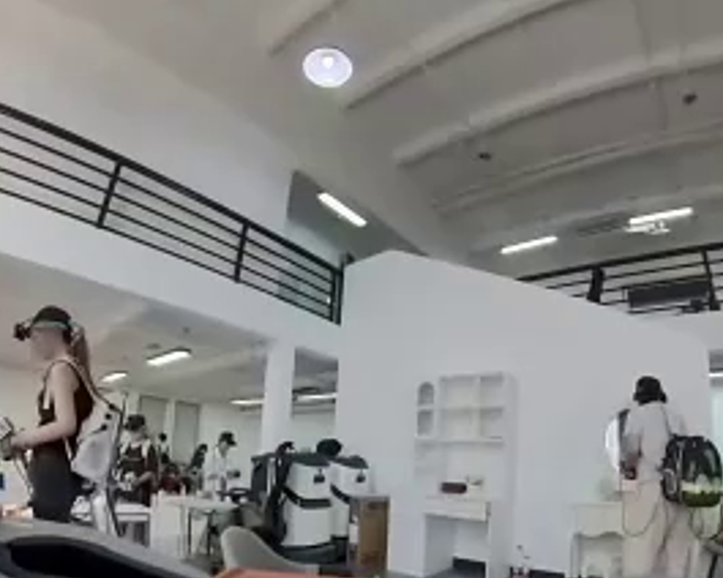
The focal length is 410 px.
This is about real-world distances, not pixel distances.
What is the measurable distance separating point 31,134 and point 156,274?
1.739 m

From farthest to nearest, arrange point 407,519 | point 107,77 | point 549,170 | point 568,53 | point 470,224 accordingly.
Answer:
point 470,224, point 549,170, point 568,53, point 107,77, point 407,519

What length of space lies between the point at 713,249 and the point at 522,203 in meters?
3.901

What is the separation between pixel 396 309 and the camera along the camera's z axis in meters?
4.773

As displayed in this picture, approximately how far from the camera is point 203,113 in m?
4.764

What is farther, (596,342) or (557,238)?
(557,238)

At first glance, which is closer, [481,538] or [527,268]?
[481,538]

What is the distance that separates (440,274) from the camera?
4558 millimetres

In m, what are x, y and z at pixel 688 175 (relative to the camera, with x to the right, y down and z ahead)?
(5.616, -2.287, 6.234)

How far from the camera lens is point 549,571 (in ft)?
8.741

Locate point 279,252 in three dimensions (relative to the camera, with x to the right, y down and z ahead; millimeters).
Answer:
(-1026, -480, 5261)

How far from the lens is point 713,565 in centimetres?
193.4

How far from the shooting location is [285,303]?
15.929ft

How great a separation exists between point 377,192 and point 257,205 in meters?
2.418

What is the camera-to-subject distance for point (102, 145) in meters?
3.641

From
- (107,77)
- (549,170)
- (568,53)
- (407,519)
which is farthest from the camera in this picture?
(549,170)

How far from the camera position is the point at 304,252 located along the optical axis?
5385mm

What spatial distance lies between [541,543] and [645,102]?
617.6 cm

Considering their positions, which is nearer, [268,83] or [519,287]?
[519,287]

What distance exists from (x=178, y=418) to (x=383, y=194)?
18.713 feet

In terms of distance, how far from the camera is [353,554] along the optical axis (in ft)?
10.760

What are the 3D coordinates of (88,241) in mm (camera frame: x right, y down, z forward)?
(-2338, -511, 3289)

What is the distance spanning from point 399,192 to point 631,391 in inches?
208.95
